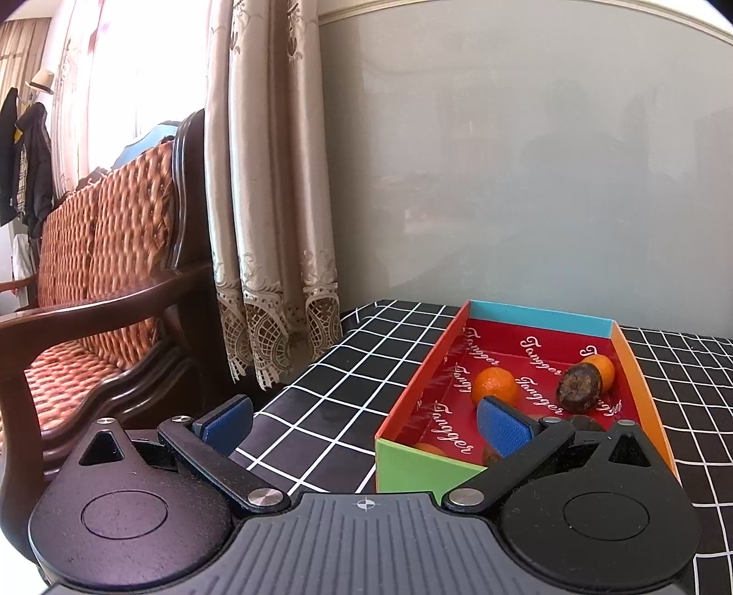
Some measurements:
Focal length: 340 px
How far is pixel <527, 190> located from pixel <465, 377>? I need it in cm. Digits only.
32

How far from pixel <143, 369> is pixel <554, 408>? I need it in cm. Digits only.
64

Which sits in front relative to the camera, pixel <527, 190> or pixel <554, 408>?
pixel <554, 408>

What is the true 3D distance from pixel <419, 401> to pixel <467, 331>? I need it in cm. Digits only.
16

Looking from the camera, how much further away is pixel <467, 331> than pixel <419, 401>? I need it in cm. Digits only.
13

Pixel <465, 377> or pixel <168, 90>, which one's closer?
pixel <465, 377>

